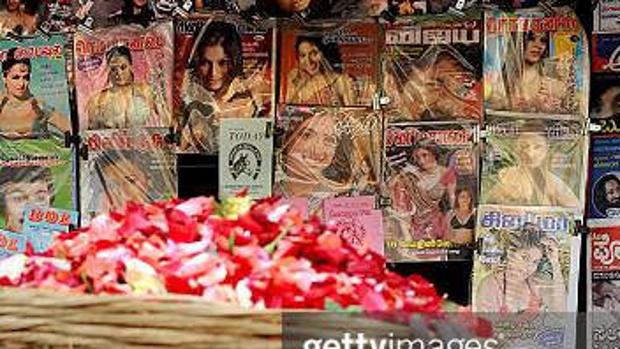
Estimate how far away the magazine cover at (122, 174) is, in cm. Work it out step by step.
Edge pixels: (79, 174), (176, 174)
Physical span ≈ 28.2 cm
Apparent span = 176 − 79 = 97 px
Focal length ≈ 1460 px
Depth = focal length × physical span / apparent span = 1460 × 28.2 / 97 = 424.5 cm
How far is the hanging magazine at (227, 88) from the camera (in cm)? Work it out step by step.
Edge pixels: (213, 15), (213, 154)
Physical span ≈ 40.2 cm
Apparent span = 154 − 15 = 139 px
Depth = focal length × physical span / apparent span = 1460 × 40.2 / 139 = 422.2 cm
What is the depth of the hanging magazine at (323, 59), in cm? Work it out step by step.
Edge pixels: (278, 63), (380, 63)
Physical span ≈ 29.8 cm
Apparent span = 380 − 278 = 102 px
Depth = focal length × physical span / apparent span = 1460 × 29.8 / 102 = 426.5 cm
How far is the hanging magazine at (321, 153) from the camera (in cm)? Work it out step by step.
Edge pixels: (275, 153), (381, 153)
Physical span ≈ 30.7 cm
Apparent span = 381 − 275 = 106 px
Depth = focal length × physical span / apparent span = 1460 × 30.7 / 106 = 422.8 cm
